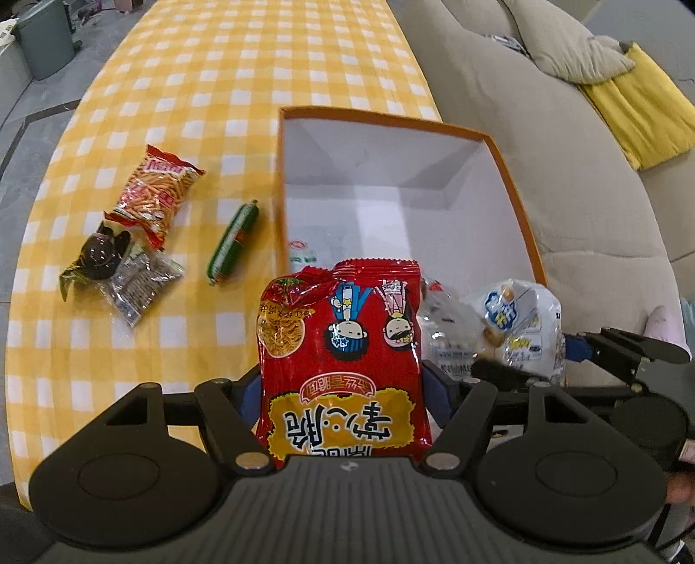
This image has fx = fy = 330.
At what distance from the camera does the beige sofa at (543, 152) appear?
535 mm
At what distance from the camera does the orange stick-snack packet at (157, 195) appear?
269 mm
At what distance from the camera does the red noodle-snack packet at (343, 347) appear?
125 mm
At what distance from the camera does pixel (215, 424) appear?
71 mm
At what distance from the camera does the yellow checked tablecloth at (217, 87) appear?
372 mm
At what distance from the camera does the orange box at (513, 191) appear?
275 mm
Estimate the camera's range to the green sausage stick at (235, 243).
292 mm
